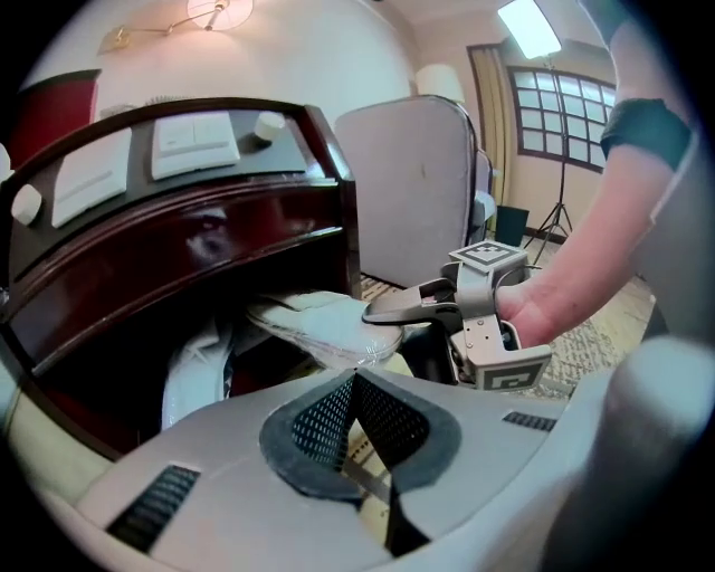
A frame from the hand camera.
**Question:** Now determine: pixel column 206, row 342 or pixel column 272, row 163, which is farther from the camera?
**Answer:** pixel column 206, row 342

**Question:** How distant is pixel column 206, row 342 from pixel column 272, row 163? In centimetres, please. Roughly is fine.
**Answer:** 27 cm

**Question:** How much farther from the camera is pixel column 420, row 211 than pixel column 251, row 175? In centimetres, please. Roughly is fine.
**Answer:** 32 cm

**Question:** From where this photo was taken, how far away is pixel column 344, row 135? In centimetres, please. Roughly is fine.
**Answer:** 55 cm

**Question:** how far is pixel column 396, row 134 from pixel column 365, row 299 in real life
In centimetres, please. Roughly is fine.
**Answer:** 56 cm

**Question:** Pixel column 344, row 135 to pixel column 251, row 175, how far? In centimetres, please. Roughly is fine.
**Answer:** 63 cm

**Question:** Could you estimate how far pixel column 396, row 134 is from the camera? In centimetres, please. Roughly is fine.
**Answer:** 41 cm

